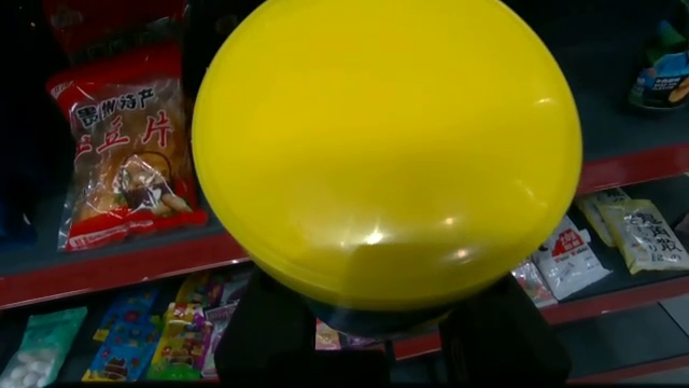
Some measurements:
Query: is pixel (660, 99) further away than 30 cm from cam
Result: Yes.
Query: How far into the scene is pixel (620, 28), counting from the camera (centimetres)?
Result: Looks like 61.1 cm.
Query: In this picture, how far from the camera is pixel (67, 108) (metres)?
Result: 0.456 m from the camera.
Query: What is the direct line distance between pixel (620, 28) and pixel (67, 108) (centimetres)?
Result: The distance is about 87.3 cm.
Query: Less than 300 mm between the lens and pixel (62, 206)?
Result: No.
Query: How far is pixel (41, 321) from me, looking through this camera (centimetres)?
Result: 81.0 cm.
